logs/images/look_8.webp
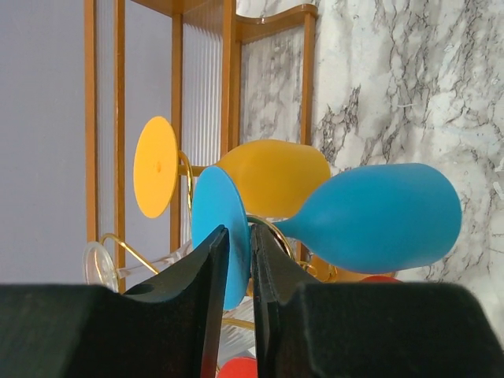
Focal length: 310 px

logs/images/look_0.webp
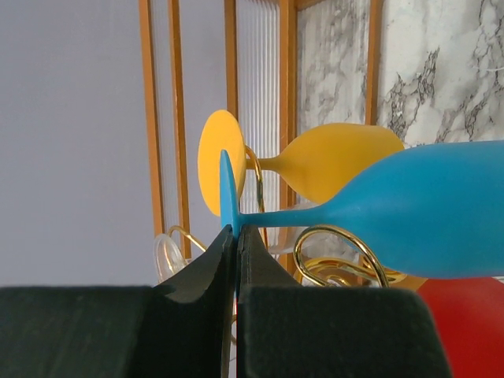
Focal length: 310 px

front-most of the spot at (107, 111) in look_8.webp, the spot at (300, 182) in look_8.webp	the spot at (300, 182) in look_8.webp
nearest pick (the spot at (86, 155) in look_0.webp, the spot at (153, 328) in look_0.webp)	the spot at (153, 328) in look_0.webp
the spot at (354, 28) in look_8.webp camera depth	0.460 metres
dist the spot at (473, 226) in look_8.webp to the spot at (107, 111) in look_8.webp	0.479 metres
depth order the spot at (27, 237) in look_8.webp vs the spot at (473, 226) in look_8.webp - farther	the spot at (27, 237) in look_8.webp
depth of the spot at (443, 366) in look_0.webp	0.029 metres
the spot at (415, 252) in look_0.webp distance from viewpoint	0.151 metres
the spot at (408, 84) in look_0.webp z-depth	0.428 metres
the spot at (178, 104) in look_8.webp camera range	0.506 metres
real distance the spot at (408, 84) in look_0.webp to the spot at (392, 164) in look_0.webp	0.332 metres
